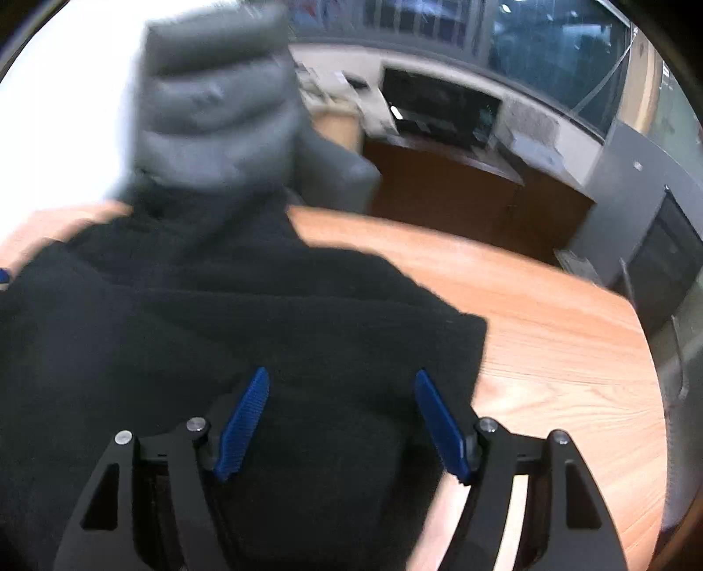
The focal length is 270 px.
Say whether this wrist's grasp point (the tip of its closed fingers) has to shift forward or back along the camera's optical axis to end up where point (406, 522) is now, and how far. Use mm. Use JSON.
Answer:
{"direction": "back", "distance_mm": 41}

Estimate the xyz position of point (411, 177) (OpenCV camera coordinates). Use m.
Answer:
(0.271, -0.469, 0.934)

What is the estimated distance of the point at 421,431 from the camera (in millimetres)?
116

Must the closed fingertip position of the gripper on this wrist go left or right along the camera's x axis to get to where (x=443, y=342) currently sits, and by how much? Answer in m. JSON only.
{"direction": "right", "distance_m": 0.056}

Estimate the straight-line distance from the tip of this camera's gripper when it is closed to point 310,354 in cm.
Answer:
2.3

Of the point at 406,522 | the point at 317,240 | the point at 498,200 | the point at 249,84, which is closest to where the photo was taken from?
the point at 406,522

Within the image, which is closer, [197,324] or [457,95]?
[197,324]

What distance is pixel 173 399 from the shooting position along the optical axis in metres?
0.121

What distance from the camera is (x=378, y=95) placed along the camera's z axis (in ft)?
2.608

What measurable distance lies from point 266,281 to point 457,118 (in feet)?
3.527

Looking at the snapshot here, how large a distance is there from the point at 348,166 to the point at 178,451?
61.0cm

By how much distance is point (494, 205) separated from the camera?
35.97 inches

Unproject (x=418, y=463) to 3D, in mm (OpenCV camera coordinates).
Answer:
(37, 78, 106)

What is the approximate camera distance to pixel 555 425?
120 mm

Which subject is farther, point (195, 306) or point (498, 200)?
point (498, 200)

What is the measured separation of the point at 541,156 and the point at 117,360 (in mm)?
1441

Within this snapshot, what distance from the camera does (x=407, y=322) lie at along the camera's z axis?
15.0cm

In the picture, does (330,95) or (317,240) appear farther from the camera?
(330,95)

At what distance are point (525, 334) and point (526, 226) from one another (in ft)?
3.813

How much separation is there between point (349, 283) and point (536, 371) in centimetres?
14.8

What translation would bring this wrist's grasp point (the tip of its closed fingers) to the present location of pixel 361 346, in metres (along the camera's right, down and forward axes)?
(0.010, -0.010, 0.016)

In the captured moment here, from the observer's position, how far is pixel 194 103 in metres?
0.562

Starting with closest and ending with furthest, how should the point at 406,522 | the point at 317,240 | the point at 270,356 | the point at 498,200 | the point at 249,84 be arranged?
the point at 406,522 < the point at 270,356 < the point at 317,240 < the point at 249,84 < the point at 498,200

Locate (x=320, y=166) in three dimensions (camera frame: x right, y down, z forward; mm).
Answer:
(-58, -351, 646)

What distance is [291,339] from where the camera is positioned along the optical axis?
14.8 centimetres

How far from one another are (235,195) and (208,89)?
0.697 metres

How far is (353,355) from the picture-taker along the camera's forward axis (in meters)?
0.142
